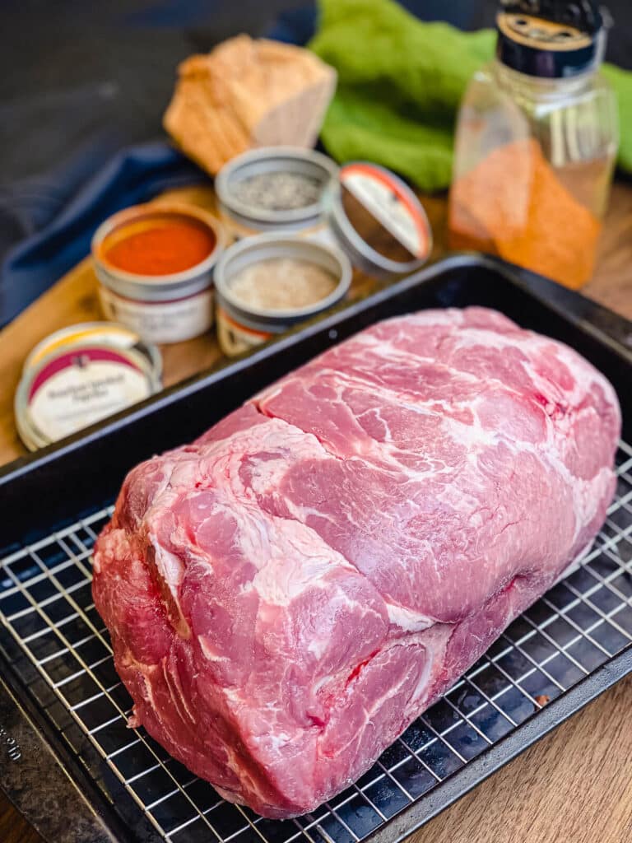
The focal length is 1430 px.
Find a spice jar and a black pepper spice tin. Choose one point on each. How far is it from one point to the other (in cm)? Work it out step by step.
Spice jar: pixel (158, 270), depth ≈ 73.7 cm
Black pepper spice tin: pixel (267, 208), depth ≈ 76.8 cm
Gap across the image ≈ 6.6 cm
Depth gap = 76.8 − 73.7 = 3.1 cm
Total distance = √(gap across the image² + depth gap²) = √(6.6² + 3.1²) = 7.3 cm
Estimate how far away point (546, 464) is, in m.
0.581
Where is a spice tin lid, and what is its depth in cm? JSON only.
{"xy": [78, 388], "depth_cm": 68.4}
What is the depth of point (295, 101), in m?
0.790
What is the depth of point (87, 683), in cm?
57.7
